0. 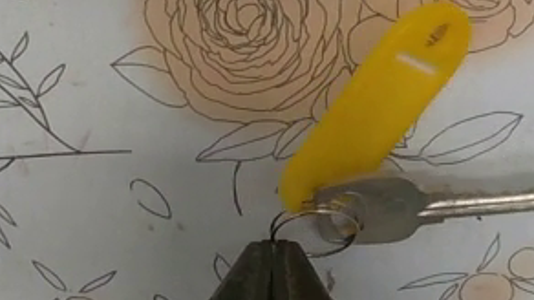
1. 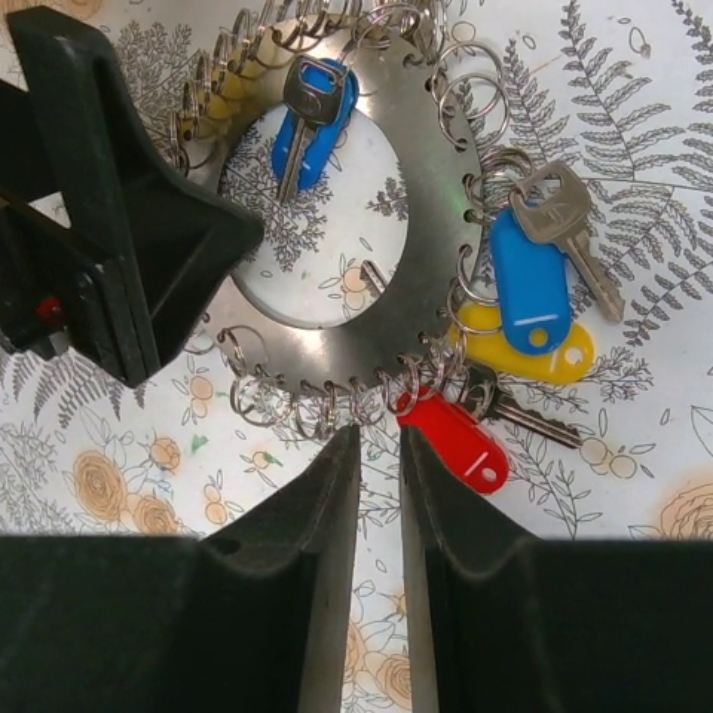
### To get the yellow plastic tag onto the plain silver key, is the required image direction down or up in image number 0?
Down

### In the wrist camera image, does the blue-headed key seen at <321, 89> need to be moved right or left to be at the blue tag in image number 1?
Right

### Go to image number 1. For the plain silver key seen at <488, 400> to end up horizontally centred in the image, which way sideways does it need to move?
Left

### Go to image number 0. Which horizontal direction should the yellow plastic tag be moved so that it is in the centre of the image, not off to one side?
Left

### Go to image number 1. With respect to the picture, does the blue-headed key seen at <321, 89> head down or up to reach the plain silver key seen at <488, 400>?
Down

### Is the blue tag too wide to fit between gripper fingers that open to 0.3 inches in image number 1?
Yes

